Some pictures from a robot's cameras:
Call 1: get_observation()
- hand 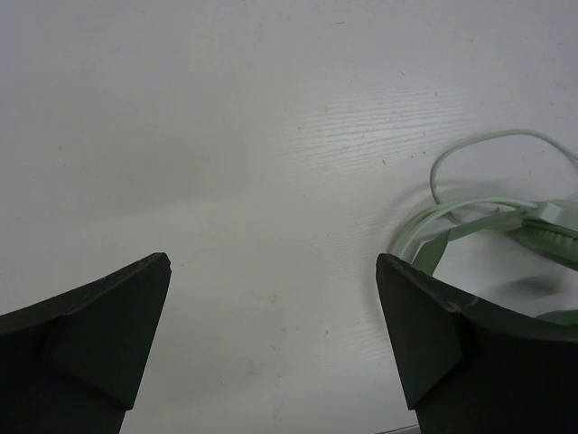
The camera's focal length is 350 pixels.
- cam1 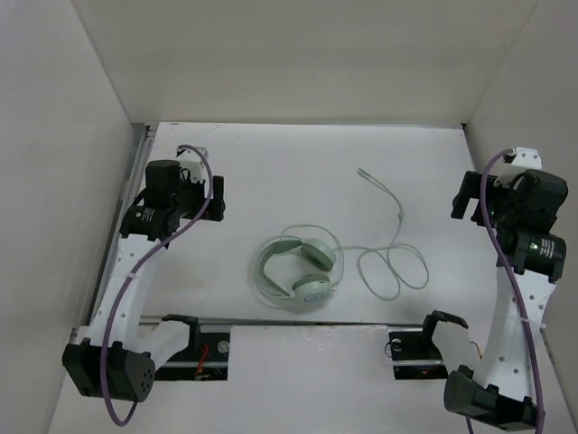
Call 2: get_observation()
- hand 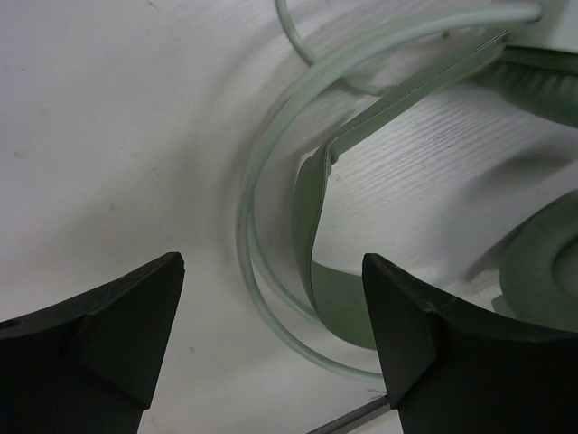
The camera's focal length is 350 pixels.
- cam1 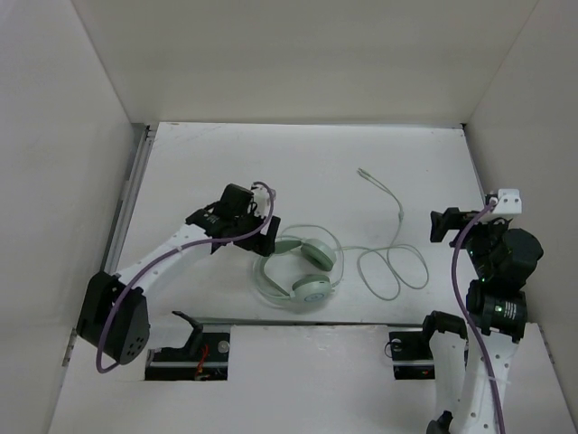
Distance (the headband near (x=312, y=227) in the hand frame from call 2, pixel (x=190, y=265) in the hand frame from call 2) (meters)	0.09
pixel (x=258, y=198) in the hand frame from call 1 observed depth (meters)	0.35
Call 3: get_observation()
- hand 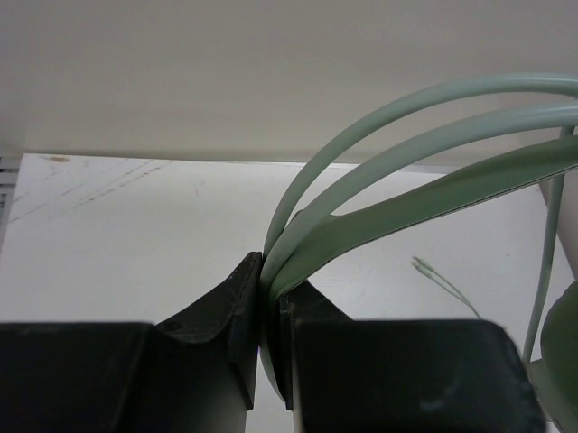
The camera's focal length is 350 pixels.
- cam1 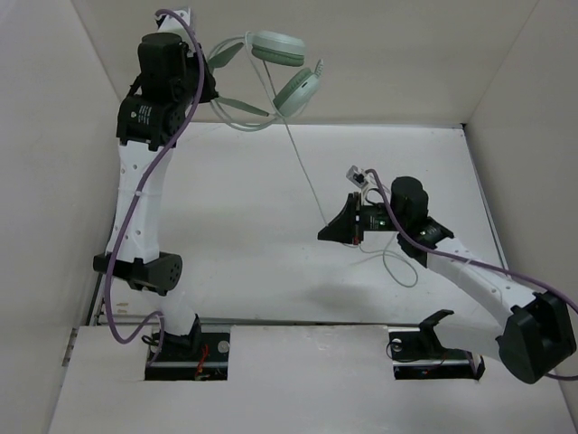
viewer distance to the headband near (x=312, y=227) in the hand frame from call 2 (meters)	0.14
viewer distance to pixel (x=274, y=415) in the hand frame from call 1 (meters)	0.36
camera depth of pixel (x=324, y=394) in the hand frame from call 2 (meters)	0.25
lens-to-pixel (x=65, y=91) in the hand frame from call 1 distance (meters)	0.34
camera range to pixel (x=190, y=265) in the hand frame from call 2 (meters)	0.19
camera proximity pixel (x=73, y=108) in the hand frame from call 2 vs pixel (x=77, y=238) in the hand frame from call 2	pixel (x=73, y=108) in the hand frame from call 2
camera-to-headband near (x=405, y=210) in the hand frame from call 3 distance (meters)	0.10
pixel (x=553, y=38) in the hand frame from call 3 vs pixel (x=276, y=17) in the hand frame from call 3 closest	pixel (x=276, y=17) in the hand frame from call 3
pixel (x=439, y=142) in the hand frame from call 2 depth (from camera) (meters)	0.18
